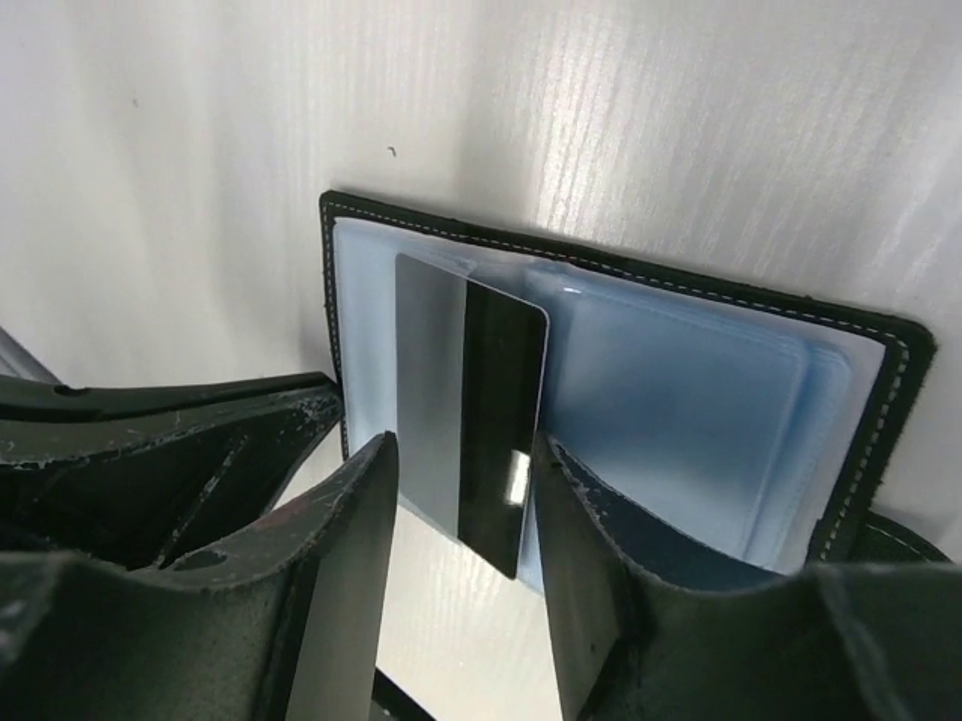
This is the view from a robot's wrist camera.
> how far in front of the tool tip is the dark credit card @ (466, 391), along the approach
Report lengths in cm. Round it. Answer in JSON.
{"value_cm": 2}
